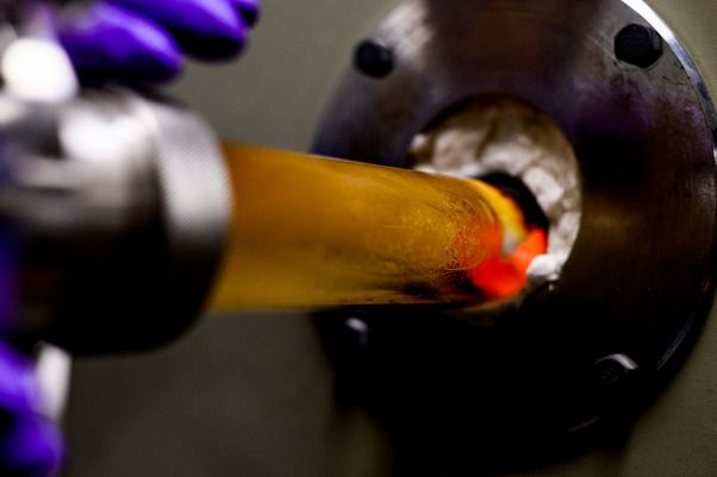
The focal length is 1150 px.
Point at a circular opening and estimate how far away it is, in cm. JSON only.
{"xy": [515, 157], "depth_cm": 49.3}
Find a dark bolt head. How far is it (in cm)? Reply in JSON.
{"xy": [637, 45], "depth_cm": 45.2}
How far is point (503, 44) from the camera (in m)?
0.487
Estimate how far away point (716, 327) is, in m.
0.437
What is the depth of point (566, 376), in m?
0.465
